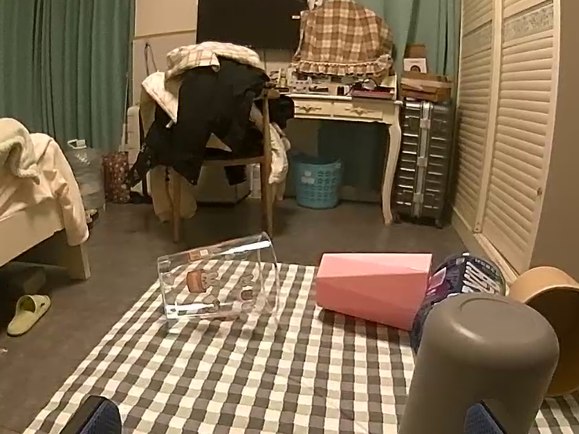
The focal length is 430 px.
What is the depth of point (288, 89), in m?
2.218
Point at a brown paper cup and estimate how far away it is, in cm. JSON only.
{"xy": [570, 308], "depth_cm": 30.3}
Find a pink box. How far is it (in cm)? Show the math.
Pixel: (382, 289)
Edge pixels: (362, 318), (379, 253)
Apparent size = sqrt((379 - 362)^2 + (318 - 253)^2) = 67 px
Physical size: about 5.7 cm
Distance = focal length * physical size / apparent size = 430 * 5.7 / 67 = 36.6 cm
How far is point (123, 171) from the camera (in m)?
2.586
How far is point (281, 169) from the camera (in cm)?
190.5
